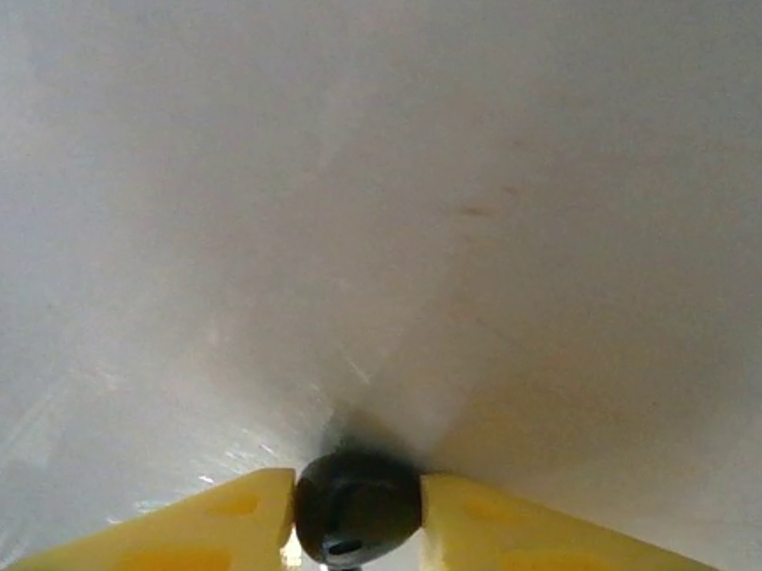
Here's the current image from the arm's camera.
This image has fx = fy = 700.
Q1. Which is closest to the camera between the earbud and the white worktop?
A1. the white worktop

Q2. How much is the width of the earbud (centimeters)?
A2. 1.6 centimetres

Q3. What's the length of the vector from the white worktop at pixel [325, 94] to the earbud at pixel [355, 499] (centimeters)?
A3. 4.9 centimetres

